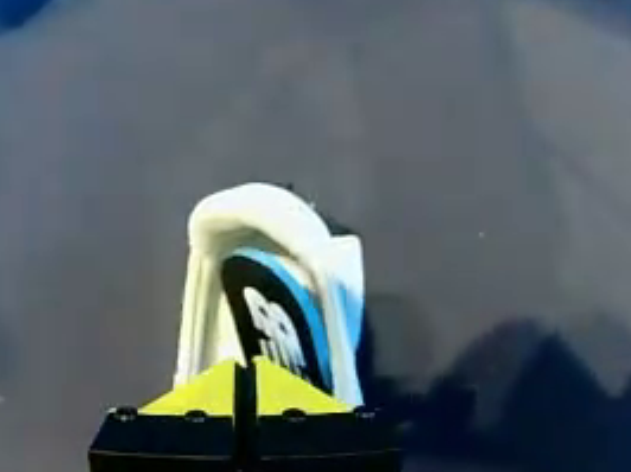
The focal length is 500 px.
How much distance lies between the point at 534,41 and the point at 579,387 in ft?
0.798

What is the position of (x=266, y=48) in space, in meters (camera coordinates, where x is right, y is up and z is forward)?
(-0.034, 0.136, 0.347)

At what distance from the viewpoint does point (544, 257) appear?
11.74 inches

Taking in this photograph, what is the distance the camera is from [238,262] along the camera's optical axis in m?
0.216

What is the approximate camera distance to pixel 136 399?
301 mm

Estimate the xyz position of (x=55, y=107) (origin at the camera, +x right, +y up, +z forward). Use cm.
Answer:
(-20.8, 10.0, 35.5)

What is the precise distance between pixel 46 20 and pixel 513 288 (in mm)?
440

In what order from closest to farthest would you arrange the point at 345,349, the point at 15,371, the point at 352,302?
the point at 345,349, the point at 352,302, the point at 15,371

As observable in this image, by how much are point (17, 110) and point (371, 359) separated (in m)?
0.340

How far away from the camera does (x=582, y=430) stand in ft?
0.892

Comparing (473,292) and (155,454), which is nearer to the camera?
(155,454)

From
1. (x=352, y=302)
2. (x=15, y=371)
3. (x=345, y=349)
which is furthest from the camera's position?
(x=15, y=371)

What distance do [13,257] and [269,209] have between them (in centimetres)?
24.8

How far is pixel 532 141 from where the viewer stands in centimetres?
31.5

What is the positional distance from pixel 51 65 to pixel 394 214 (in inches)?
12.09

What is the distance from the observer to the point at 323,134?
0.329 m

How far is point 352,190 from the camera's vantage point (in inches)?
12.55

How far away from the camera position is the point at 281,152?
0.329 meters

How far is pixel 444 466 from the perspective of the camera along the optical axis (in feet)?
0.908

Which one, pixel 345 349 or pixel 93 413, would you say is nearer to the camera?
pixel 345 349

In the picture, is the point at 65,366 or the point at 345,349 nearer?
the point at 345,349

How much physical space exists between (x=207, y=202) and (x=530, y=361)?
0.218 metres

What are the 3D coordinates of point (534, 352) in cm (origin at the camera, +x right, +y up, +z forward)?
(13.7, -7.5, 28.6)
